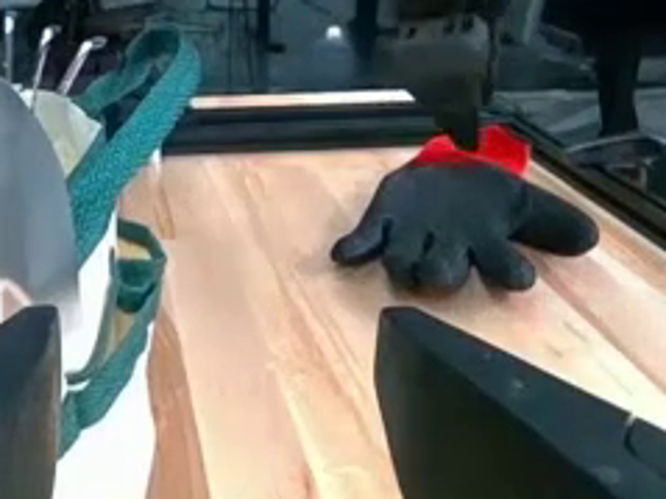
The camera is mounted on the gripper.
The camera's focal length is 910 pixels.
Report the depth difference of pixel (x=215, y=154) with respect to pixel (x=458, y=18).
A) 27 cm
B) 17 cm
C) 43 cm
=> A
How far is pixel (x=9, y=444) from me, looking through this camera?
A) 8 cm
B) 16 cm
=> A
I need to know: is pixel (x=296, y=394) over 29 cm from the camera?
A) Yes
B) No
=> A
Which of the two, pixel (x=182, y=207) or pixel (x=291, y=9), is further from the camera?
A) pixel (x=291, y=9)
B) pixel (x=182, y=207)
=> A
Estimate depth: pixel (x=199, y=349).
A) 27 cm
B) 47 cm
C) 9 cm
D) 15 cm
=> B
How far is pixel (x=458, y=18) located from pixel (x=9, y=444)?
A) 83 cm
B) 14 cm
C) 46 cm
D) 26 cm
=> C
